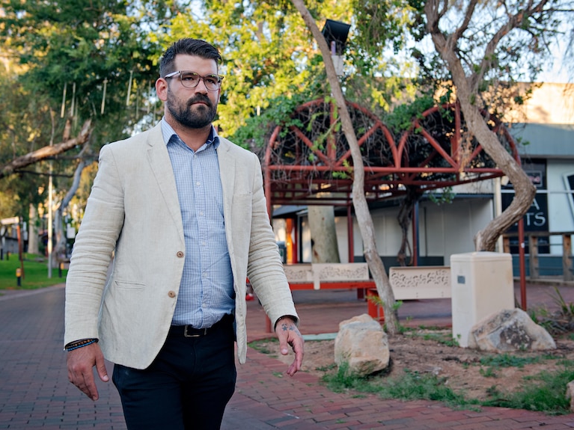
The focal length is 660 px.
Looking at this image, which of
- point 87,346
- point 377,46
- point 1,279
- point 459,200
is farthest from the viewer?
point 1,279

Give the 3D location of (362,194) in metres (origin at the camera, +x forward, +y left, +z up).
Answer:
(9.52, -1.09, 0.29)

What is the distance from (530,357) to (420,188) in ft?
29.1

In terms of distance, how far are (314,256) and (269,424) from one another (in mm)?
14895

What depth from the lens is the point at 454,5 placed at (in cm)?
946

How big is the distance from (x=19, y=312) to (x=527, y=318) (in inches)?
474

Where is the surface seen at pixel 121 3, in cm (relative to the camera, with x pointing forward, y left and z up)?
(1822, 461, 590)

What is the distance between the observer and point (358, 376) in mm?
6323

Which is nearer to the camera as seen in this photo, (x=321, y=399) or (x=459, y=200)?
(x=321, y=399)

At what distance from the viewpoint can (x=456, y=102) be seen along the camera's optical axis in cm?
1107

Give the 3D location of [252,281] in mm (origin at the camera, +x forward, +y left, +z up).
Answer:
(2785, 146, -283)

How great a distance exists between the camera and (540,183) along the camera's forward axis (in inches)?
937

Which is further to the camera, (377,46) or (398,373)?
(377,46)

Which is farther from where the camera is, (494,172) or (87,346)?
(494,172)

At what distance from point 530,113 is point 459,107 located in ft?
46.2

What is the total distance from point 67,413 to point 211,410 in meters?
3.68

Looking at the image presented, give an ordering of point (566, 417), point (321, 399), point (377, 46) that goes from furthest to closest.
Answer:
1. point (377, 46)
2. point (321, 399)
3. point (566, 417)

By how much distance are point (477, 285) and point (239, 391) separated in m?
3.53

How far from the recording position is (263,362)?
7746mm

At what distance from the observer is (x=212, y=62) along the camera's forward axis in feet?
8.43

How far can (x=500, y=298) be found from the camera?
832 cm

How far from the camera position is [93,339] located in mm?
2264

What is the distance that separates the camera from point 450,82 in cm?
1128
